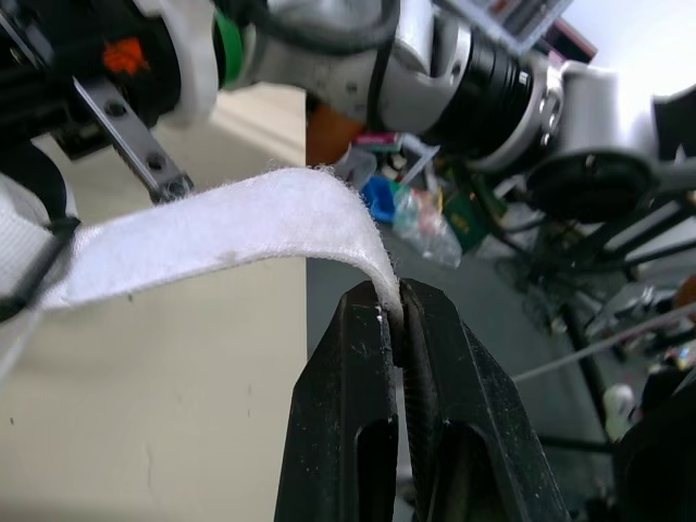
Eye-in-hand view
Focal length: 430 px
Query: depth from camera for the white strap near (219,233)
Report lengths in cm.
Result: 8.3 centimetres.
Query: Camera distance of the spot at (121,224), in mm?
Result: The spot at (121,224) sits about 98 millimetres away.
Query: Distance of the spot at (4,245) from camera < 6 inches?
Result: Yep
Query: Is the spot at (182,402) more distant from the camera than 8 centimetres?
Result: Yep
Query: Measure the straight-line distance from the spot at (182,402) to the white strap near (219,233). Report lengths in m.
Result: Best guess: 0.100 metres.
